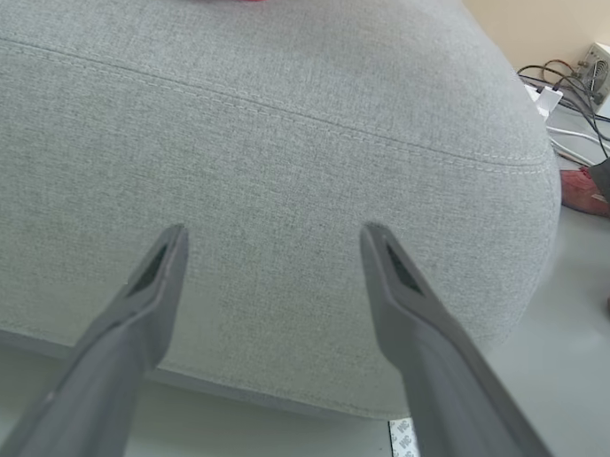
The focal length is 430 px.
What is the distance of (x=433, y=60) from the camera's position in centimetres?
27.3

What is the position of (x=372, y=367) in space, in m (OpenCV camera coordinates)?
(0.043, 0.089, 0.278)

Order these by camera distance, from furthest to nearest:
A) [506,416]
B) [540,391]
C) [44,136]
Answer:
[540,391]
[44,136]
[506,416]

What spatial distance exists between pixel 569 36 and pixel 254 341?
1.50 m

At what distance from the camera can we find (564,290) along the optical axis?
67.6cm

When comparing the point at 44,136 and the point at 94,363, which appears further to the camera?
the point at 44,136

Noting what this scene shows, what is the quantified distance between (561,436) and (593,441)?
0.04 metres

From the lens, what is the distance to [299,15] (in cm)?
26.5

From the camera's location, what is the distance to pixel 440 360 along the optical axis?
0.08 metres

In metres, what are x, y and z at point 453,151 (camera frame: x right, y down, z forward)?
(0.081, -0.042, 0.242)

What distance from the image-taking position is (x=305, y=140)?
22.7 cm

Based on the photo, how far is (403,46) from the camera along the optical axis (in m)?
0.27

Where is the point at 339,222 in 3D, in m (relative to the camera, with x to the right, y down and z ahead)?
(0.018, -0.003, 0.232)

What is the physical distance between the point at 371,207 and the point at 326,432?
10.74 inches

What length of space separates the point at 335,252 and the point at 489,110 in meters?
0.13

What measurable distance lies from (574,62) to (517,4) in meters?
0.28

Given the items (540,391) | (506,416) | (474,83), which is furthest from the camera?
(540,391)

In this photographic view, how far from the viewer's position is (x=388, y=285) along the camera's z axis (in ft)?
0.32

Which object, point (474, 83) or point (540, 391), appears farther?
point (540, 391)

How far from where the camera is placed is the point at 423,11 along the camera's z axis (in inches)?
12.75

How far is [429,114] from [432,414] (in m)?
0.20

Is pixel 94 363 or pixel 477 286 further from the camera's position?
pixel 477 286

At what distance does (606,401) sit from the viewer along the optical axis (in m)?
0.53
